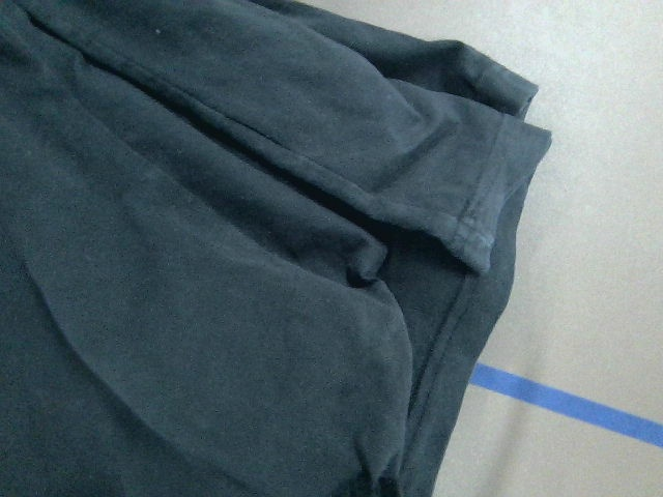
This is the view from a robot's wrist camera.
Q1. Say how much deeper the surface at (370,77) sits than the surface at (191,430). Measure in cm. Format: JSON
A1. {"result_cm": 3.4}

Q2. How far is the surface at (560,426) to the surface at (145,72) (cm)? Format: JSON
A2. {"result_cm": 24.4}

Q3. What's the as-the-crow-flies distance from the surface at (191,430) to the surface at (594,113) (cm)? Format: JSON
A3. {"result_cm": 22.8}

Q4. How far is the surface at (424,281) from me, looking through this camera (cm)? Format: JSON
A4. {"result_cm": 20.2}

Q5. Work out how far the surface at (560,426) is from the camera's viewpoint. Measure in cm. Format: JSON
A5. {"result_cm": 21.4}

